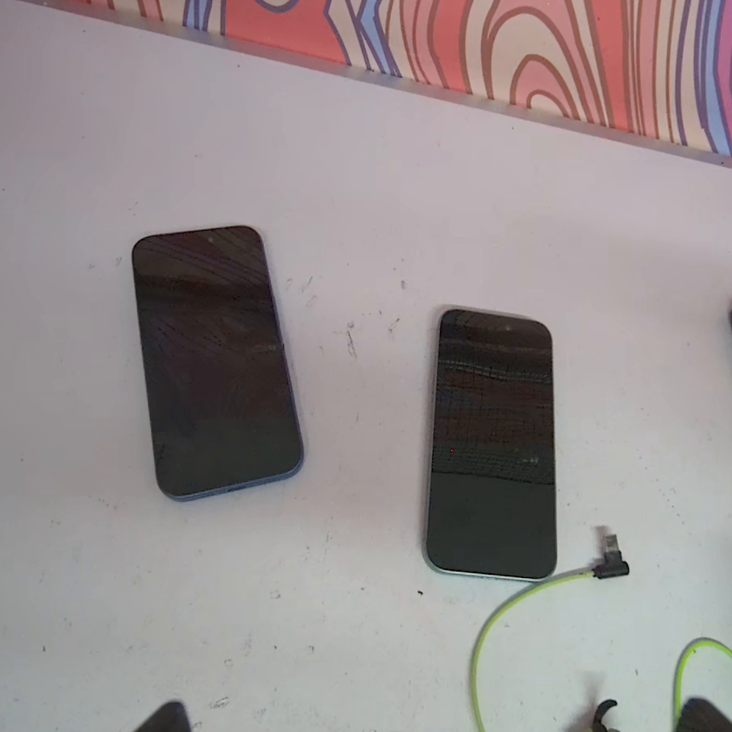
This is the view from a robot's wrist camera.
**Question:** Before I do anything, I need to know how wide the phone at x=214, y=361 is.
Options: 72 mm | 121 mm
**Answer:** 72 mm

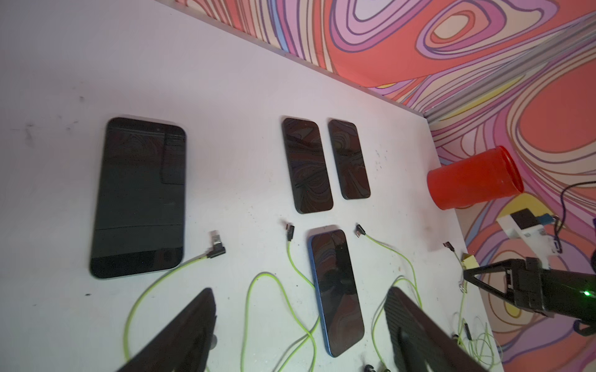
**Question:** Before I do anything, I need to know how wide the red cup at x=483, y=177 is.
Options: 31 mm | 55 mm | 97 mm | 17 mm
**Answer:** 97 mm

